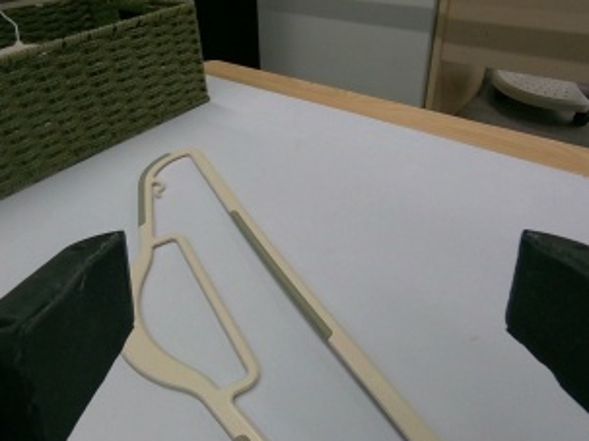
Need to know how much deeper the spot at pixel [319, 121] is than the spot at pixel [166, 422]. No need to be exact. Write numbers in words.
Eleven inches
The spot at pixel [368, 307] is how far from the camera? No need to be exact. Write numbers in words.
Eleven inches
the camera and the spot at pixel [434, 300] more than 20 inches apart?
Nope
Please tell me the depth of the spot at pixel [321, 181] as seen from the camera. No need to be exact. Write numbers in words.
Sixteen inches
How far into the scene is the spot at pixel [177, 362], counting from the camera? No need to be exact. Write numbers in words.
Ten inches
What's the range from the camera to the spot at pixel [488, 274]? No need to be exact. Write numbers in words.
Twelve inches
